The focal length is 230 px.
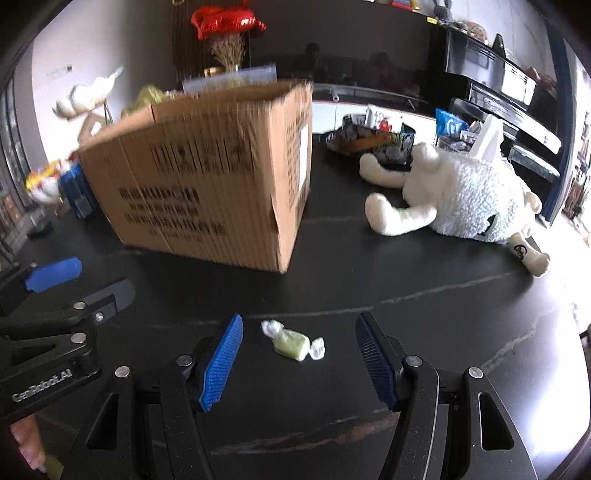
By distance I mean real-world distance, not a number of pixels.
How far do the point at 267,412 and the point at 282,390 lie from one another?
0.81 inches

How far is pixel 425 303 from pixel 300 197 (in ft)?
0.54

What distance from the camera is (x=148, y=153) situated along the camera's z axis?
0.426 ft

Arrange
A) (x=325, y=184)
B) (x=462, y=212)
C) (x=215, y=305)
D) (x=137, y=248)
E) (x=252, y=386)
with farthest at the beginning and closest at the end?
(x=325, y=184)
(x=137, y=248)
(x=462, y=212)
(x=215, y=305)
(x=252, y=386)

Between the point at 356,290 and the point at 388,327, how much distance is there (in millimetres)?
46

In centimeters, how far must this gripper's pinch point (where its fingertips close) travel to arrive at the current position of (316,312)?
6.1

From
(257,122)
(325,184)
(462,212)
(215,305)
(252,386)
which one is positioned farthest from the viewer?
(325,184)

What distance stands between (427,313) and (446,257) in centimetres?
8.9

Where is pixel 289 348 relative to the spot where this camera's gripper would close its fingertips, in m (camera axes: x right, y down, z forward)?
(-0.008, 0.031, 0.025)

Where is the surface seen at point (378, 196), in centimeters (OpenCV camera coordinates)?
(8.7, -6.3, 23.4)

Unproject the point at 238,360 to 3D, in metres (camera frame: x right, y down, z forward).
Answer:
(-0.047, 0.082, 0.157)

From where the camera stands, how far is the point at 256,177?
13.6 centimetres

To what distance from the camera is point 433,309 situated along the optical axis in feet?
0.60

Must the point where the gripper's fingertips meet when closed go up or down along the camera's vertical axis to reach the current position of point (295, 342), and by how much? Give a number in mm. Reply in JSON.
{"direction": "down", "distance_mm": 28}

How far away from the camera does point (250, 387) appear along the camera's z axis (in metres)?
0.14

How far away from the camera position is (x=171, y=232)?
0.20 metres

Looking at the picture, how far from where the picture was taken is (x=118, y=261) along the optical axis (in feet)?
0.74

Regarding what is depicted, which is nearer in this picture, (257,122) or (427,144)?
(257,122)

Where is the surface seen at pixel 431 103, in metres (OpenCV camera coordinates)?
(0.904, -1.029, 1.109)

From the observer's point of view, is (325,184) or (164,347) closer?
(164,347)

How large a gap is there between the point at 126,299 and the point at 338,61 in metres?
1.63

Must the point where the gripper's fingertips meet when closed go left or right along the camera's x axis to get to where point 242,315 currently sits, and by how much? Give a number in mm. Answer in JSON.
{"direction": "left", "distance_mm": 49}

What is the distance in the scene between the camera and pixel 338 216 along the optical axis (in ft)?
0.90

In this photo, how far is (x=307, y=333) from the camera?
0.17 m

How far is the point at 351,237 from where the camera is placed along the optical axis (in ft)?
0.82

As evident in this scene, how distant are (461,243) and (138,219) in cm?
38.6
